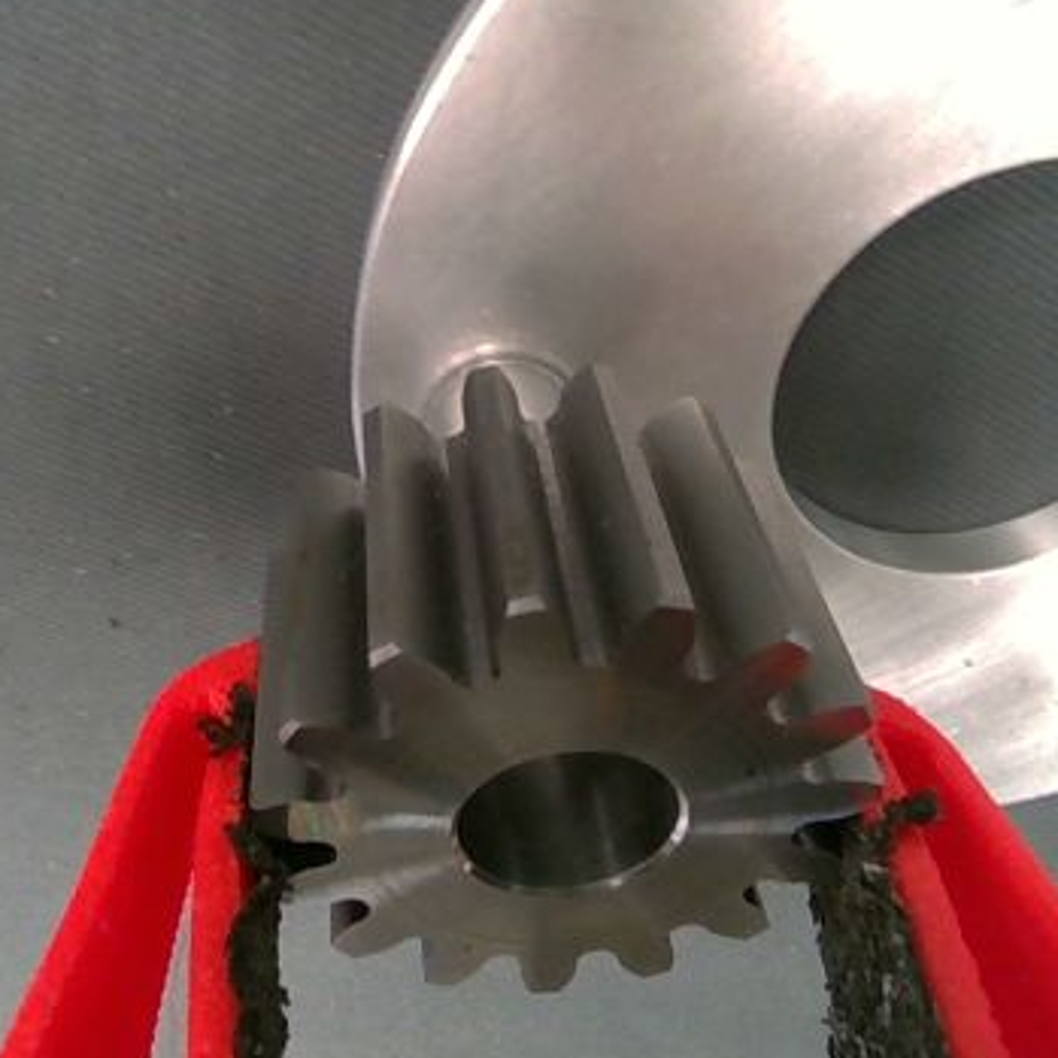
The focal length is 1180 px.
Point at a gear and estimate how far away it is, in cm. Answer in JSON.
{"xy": [562, 716], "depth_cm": 7.1}
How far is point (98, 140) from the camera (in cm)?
11.1
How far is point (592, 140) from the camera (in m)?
0.107
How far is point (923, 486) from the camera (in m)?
0.135
